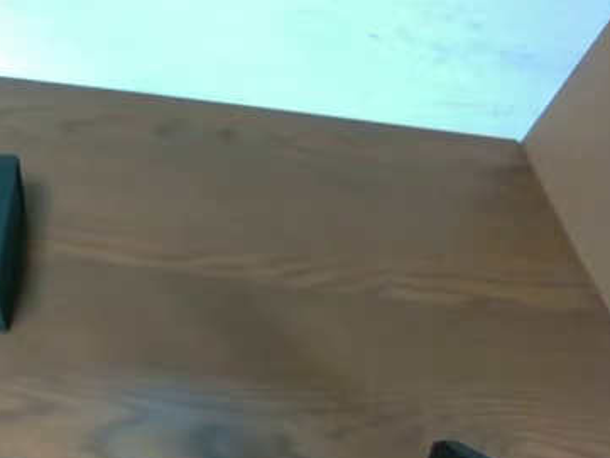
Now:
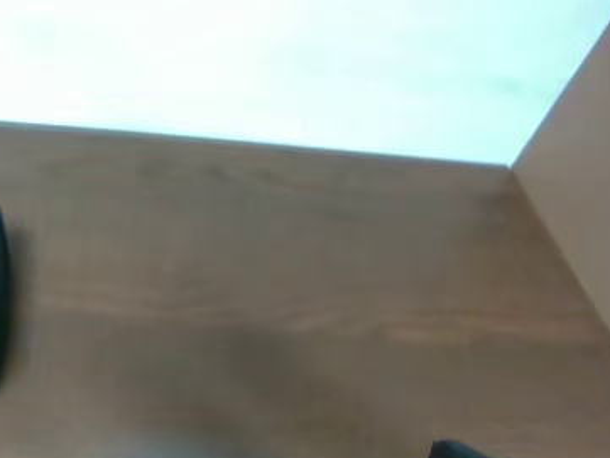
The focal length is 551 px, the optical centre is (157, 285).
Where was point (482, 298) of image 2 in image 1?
[480, 265]
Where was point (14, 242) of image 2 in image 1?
[29, 192]
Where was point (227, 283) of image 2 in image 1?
[232, 239]
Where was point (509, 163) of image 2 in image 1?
[519, 137]
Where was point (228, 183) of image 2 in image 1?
[240, 146]
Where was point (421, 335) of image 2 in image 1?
[417, 296]
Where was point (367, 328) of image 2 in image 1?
[365, 288]
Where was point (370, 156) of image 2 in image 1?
[382, 126]
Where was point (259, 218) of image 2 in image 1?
[267, 181]
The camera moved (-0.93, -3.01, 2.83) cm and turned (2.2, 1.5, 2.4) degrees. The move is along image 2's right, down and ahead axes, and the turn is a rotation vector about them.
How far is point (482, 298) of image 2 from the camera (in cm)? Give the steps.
Same point in image 1: (480, 265)
Lens distortion: small
Corrected for the turn = (480, 265) rotated by (-2.2, -1.5, -2.4) degrees = (460, 273)
Parallax in y = 273 − 298 = -25 px
Pixels from centre = 273 − 285 = -12 px
Depth = (focal length × move down − pixels from centre × move ahead) / parallax = (551 × (-3.01) − (-12) × 2.83) / (-25) = (-1658.51 − (-33.96)) / (-25) = -1624.55 / (-25) = 65.0 cm
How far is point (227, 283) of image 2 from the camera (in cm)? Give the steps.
Same point in image 1: (232, 239)
Lens distortion: small
Corrected for the turn = (232, 239) rotated by (-2.2, -1.5, -2.4) degrees = (216, 258)
Parallax in y = 258 − 283 = -25 px
Pixels from centre = 258 − 285 = -27 px
Depth = (focal length × move down − pixels from centre × move ahead) / parallax = (551 × (-3.01) − (-27) × 2.83) / (-25) = (-1658.51 − (-76.41)) / (-25) = -1582.1 / (-25) = 63.3 cm
